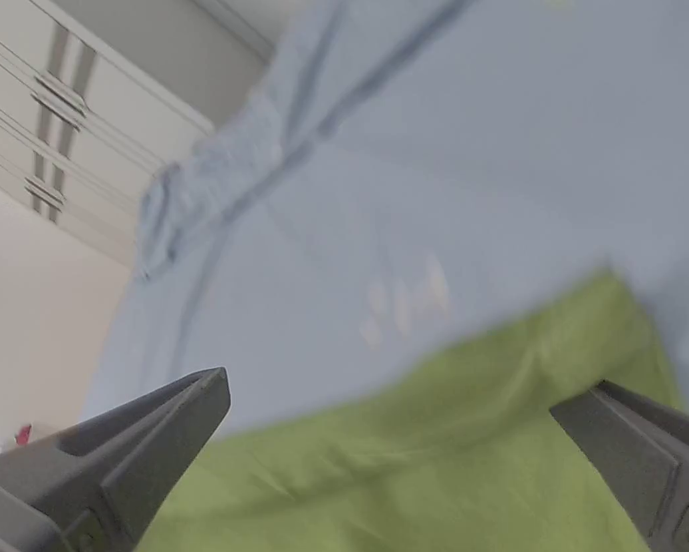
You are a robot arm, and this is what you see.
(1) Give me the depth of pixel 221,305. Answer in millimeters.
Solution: 350 mm
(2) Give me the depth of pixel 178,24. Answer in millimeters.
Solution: 1003 mm
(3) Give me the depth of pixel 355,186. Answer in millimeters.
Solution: 246 mm
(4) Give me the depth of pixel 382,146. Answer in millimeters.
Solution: 242 mm
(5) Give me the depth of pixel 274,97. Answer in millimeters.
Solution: 386 mm
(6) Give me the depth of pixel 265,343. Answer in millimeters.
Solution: 255 mm
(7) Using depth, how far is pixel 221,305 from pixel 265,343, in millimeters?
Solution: 117 mm
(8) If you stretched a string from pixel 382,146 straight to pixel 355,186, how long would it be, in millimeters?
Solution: 37 mm
